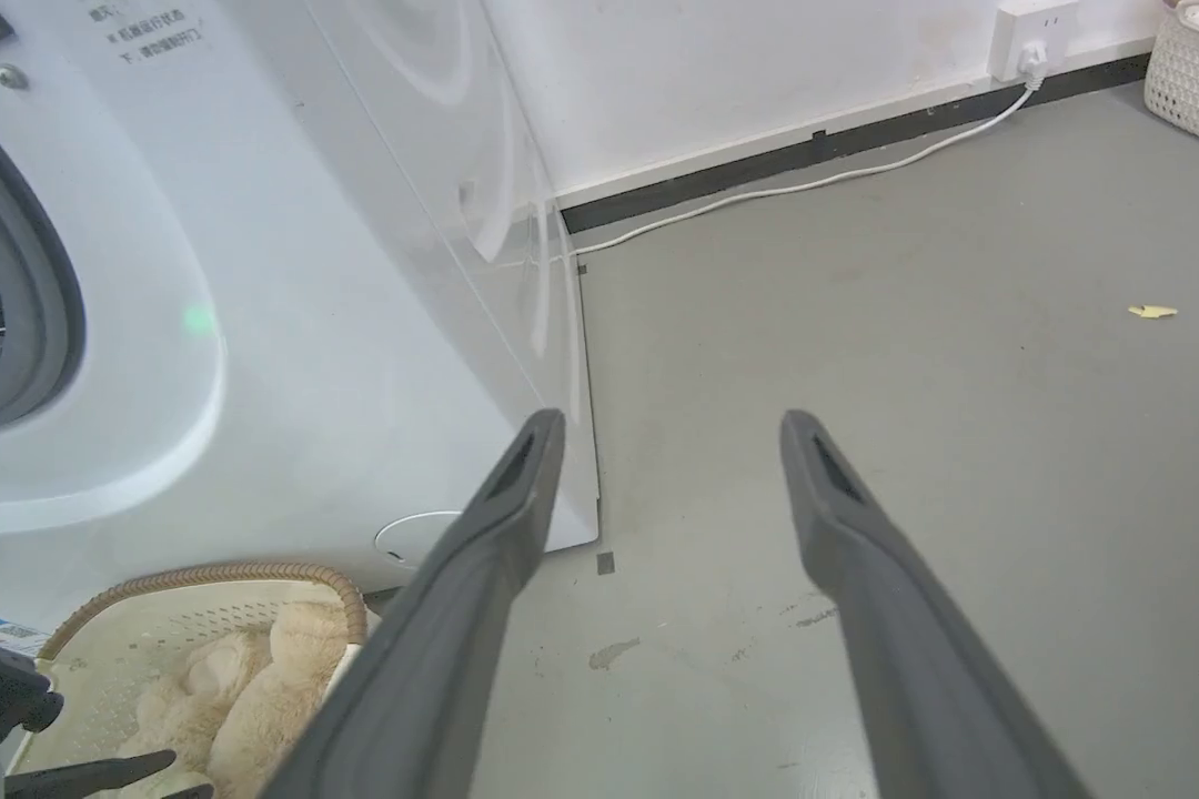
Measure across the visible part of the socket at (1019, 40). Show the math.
True span ≈ 10.4 cm
Edges: (993, 40), (1069, 40)
Span in the image = 1069 − 993 = 76 px
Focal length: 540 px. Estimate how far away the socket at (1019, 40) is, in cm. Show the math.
Distance = focal length × true span ÷ span in the image = 540 × 10.4 ÷ 76 = 73.9 cm
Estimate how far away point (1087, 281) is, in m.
0.584
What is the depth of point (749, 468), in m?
0.542
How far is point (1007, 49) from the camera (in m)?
0.709
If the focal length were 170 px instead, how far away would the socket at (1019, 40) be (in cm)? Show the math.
Distance = focal length × true span ÷ span in the image = 170 × 10.4 ÷ 76 = 23.3 cm
